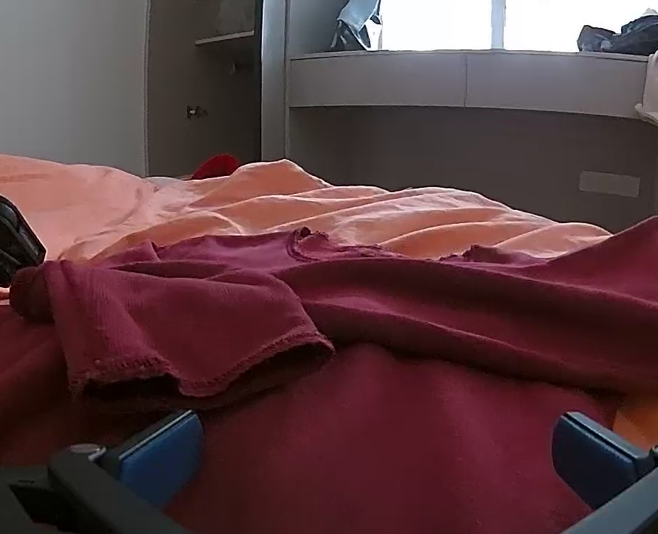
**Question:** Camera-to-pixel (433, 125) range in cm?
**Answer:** 223.8

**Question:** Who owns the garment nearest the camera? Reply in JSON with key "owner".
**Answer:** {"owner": "can't tell from the photo"}

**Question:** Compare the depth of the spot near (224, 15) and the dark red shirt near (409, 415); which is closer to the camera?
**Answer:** dark red shirt

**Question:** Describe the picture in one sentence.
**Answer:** A dark red garment with a sleeve folded across it lies in front of rumpled peach-coloured fabric, with two blue-tipped gripper fingers in the foreground and a bright window behind.

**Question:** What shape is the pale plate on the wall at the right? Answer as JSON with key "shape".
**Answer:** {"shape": "rectangular"}

